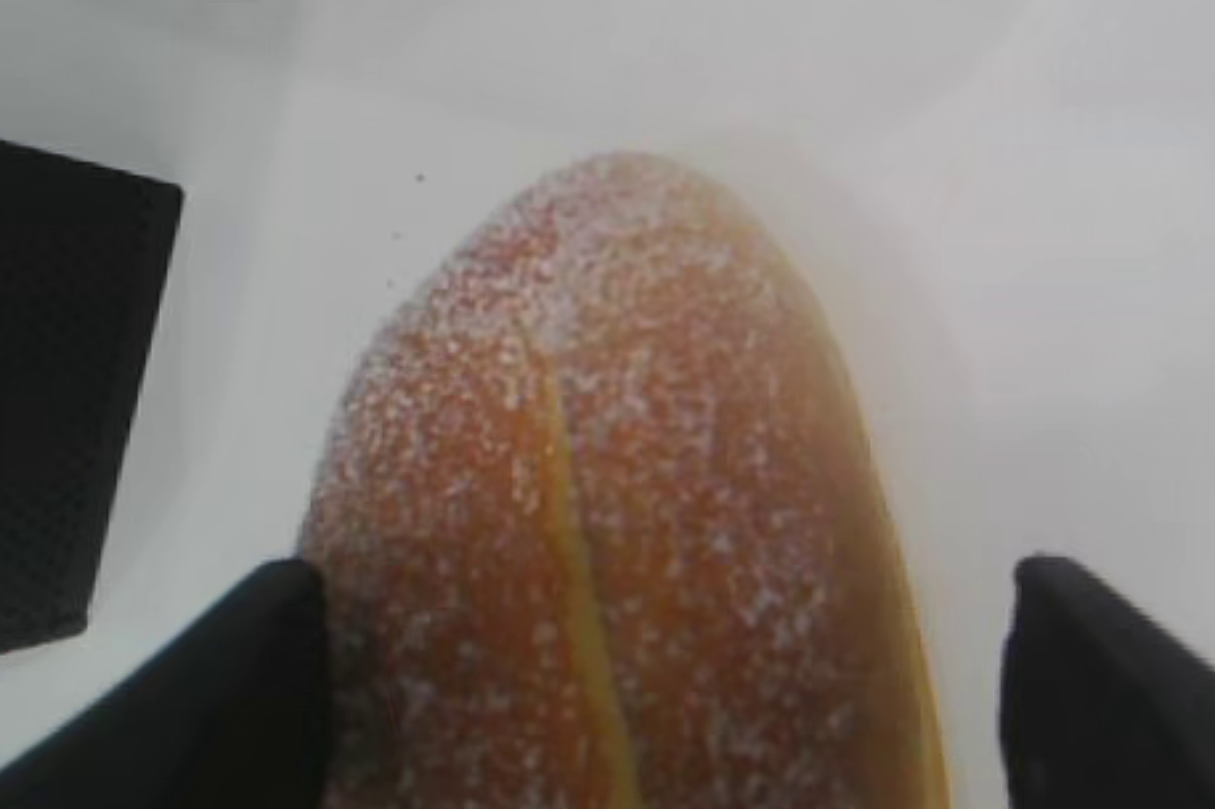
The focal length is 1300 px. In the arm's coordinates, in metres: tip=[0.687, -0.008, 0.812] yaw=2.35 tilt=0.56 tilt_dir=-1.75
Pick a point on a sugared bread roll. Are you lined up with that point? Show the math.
Sugared bread roll: pixel (619, 645)
Where the gripper would land: (668, 652)
Error right in the image ≈ 0.001 m
Error up in the image ≈ 0.003 m
Image right, in the arm's axes = (cos(yaw), sin(yaw)) = (cos(2.35), sin(2.35)) = (-0.703, 0.711)
Image up, in the arm's axes = (-sin(yaw), cos(yaw)) = (-0.711, -0.703)
Move = error right × image right + error up × image up = 0.001 × (-0.703, 0.711) + 0.003 × (-0.711, -0.703) = (-0.003, -0.001) m
Target = tip + move = (0.687, -0.008) + (-0.003, -0.001) = (0.684, -0.009) m
Length of the move = √((-0.003)² + (-0.001)²) = 0.003 m
Lined up (within 0.02 m)? 0.003 < 0.02, so yes
